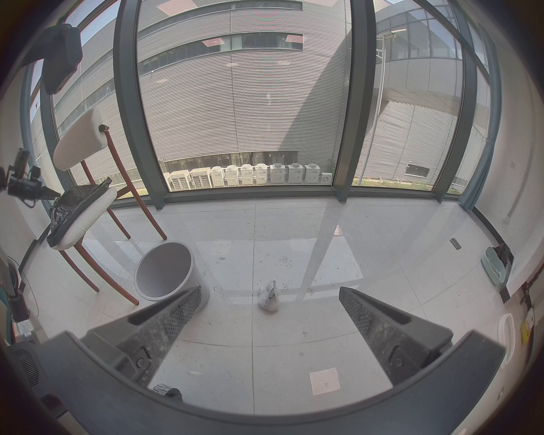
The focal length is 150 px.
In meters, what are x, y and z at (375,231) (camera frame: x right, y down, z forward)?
(0.699, 0.090, 0.843)

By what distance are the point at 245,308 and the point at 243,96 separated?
43.20 inches

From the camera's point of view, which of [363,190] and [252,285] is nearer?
[252,285]

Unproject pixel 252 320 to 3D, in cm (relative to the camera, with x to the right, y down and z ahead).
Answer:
(-6.9, 38.1, 47.7)

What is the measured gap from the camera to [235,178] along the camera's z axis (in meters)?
1.044

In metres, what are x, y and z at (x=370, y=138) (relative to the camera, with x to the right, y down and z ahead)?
(0.801, -0.638, 0.945)

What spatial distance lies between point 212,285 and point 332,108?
1250 mm

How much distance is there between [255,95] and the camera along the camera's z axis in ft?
2.349

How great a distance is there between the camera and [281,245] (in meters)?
0.756

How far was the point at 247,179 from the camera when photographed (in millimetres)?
1065

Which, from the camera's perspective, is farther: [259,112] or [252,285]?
[259,112]

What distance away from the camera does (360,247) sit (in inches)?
29.45

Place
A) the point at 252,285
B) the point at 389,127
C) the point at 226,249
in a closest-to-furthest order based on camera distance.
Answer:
the point at 252,285 < the point at 226,249 < the point at 389,127

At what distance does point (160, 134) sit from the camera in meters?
0.749

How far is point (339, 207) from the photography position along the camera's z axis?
3.384ft

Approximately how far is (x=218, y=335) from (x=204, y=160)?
1002 mm

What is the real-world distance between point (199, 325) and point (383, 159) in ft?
5.621

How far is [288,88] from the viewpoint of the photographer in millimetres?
705

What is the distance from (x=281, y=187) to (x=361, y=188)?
29.47 inches

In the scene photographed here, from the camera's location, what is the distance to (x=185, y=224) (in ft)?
2.764

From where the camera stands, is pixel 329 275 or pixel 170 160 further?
pixel 170 160

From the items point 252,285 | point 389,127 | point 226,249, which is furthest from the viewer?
point 389,127

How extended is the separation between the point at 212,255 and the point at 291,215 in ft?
1.758
